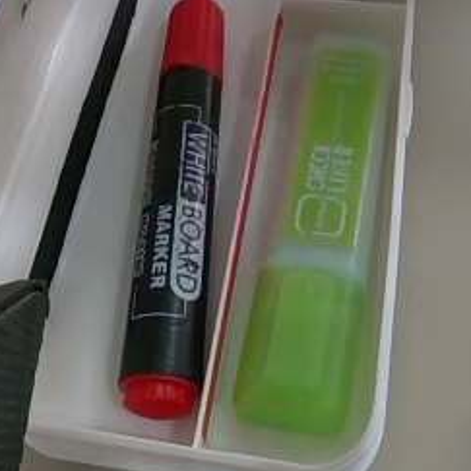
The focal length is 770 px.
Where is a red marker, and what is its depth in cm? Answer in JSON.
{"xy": [167, 206], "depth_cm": 17.9}
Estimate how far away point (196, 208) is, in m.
0.181
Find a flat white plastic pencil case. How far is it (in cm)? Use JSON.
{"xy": [82, 51], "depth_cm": 22.2}
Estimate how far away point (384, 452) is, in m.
0.166
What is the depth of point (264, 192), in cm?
20.1
